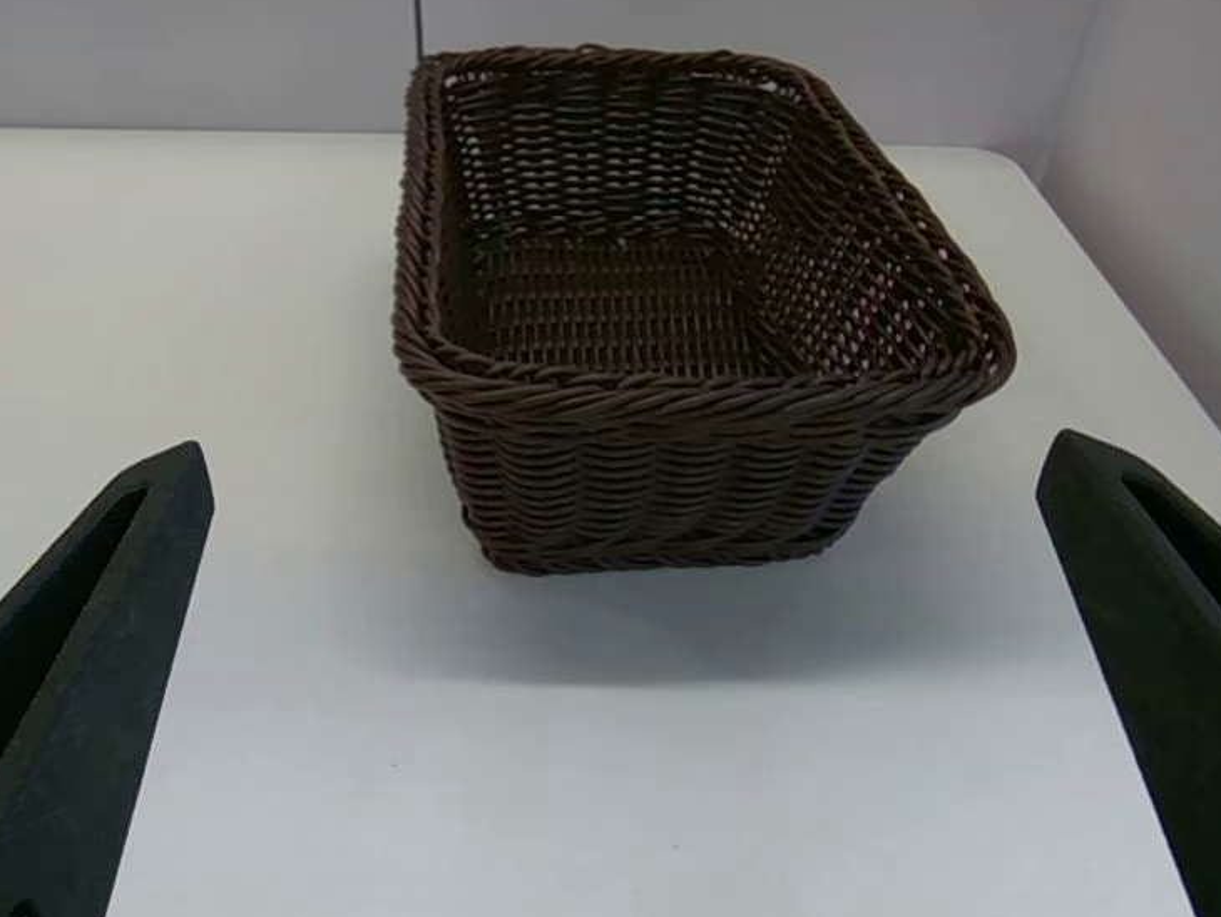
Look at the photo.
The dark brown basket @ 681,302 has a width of 8 inches.
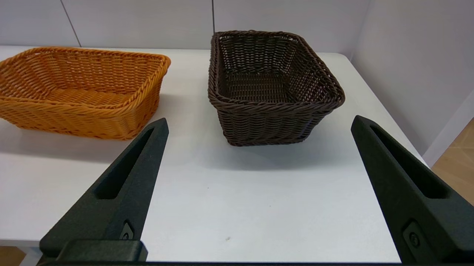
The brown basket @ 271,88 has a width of 8 inches.
